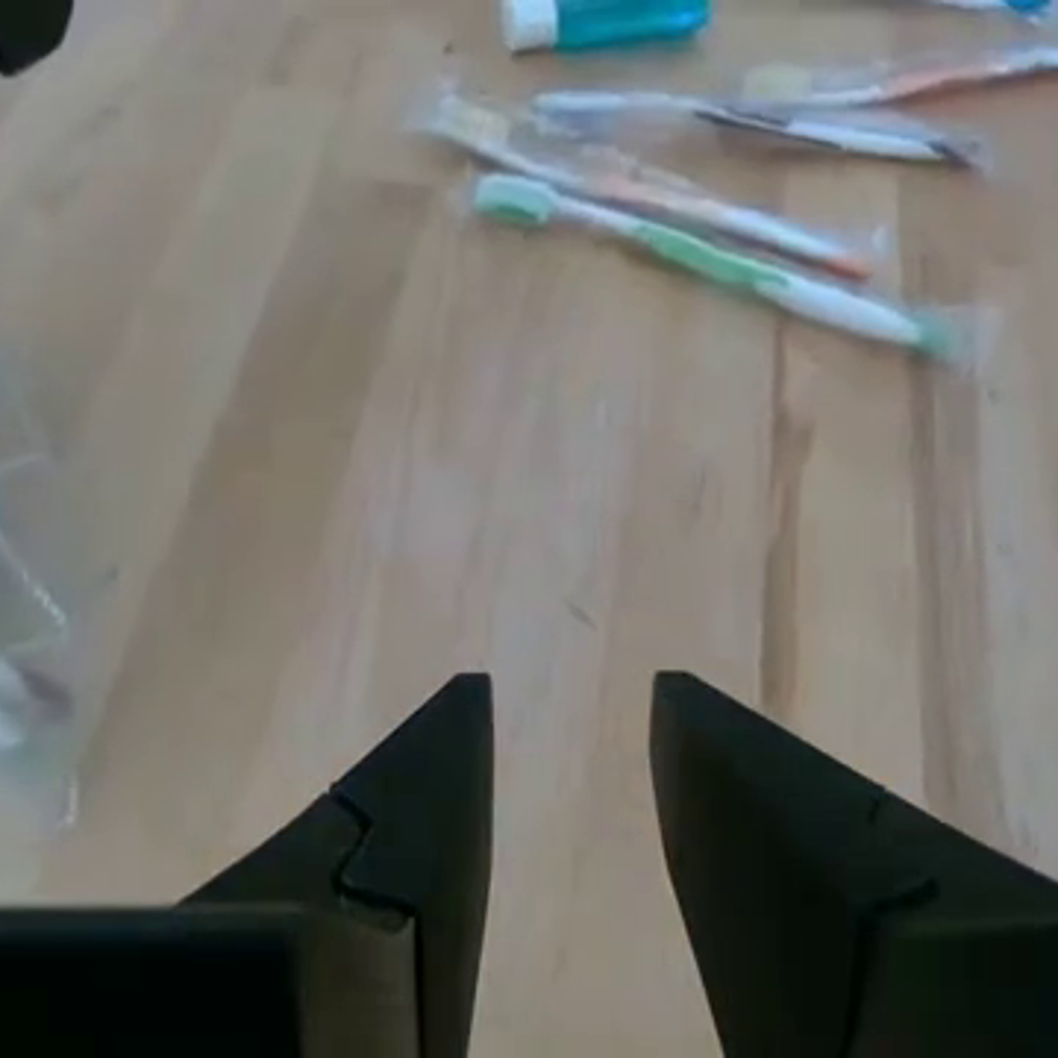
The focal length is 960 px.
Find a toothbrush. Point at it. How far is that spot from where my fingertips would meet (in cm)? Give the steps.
Where the fingertips would meet: pixel (566, 705), depth ≈ 11.0 cm
Toothbrush: pixel (518, 201), depth ≈ 37.2 cm
Ahead = object depth − fingertip depth = 37.2 − 11.0 = 26.2 cm
Right of the fingertips ≈ 0.6 cm
Down from the fingertips ≈ -15.1 cm
Straight-line distance = √(ahead² + right² + down²) = √(26.2² + 0.6² + (-15.1)²) = 30.2 cm
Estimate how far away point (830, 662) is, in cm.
28.2
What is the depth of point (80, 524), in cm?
30.1
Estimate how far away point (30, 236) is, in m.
0.364
